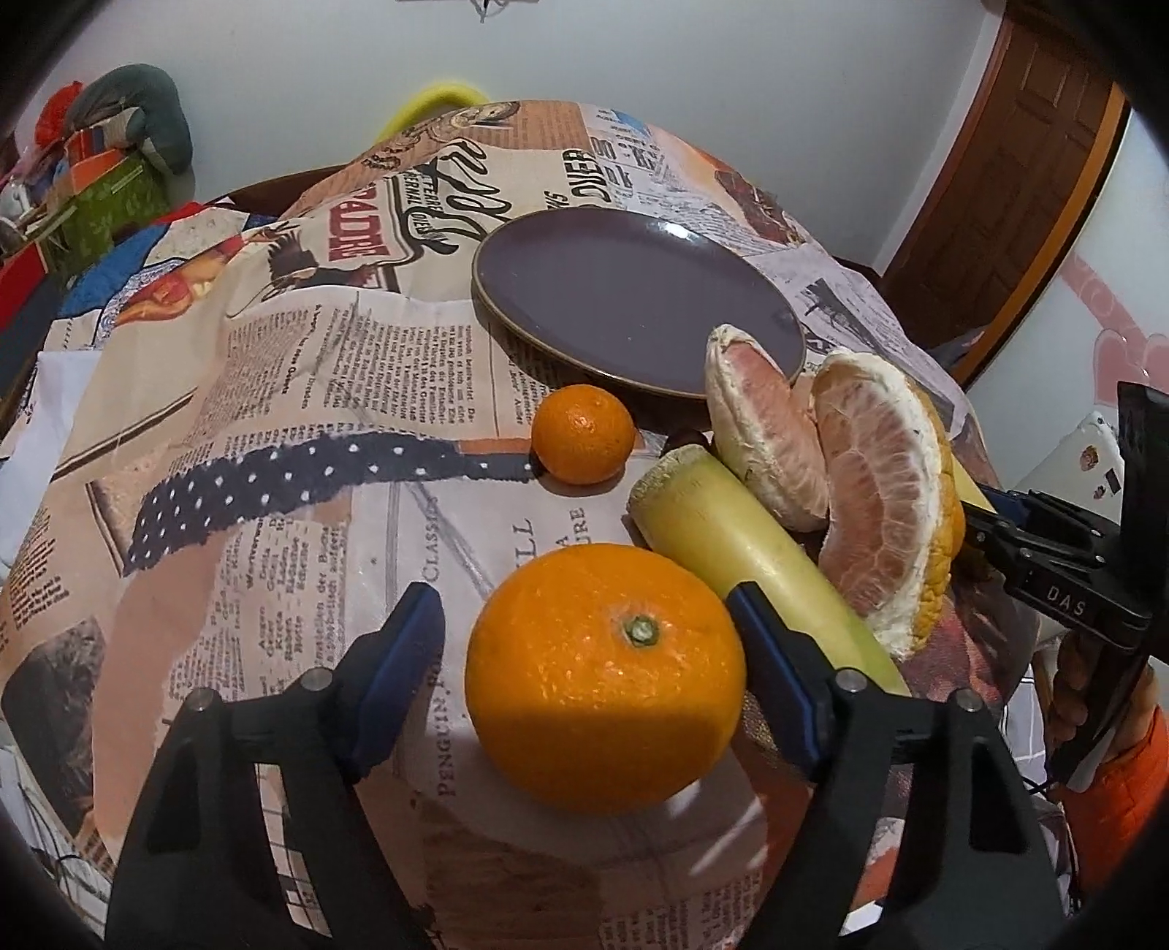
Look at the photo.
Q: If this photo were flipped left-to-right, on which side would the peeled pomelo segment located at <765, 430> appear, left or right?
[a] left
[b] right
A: [a] left
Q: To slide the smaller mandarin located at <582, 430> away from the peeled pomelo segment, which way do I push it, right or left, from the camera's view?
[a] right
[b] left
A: [b] left
